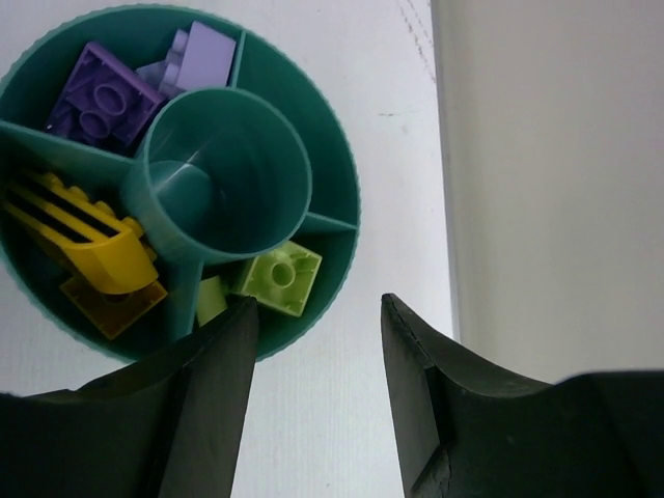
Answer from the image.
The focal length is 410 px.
farther-by the lime bricks @ 278,275 vs point 610,468: 165 millimetres
point 597,220 vs point 176,377 closest: point 176,377
point 256,386 depth estimate: 268 millimetres
camera range to point 542,276: 345 millimetres
point 600,106 z distance from camera: 304 millimetres
range the lime bricks @ 278,275 to point 256,386: 108 millimetres
point 212,483 camera depth: 90 millimetres
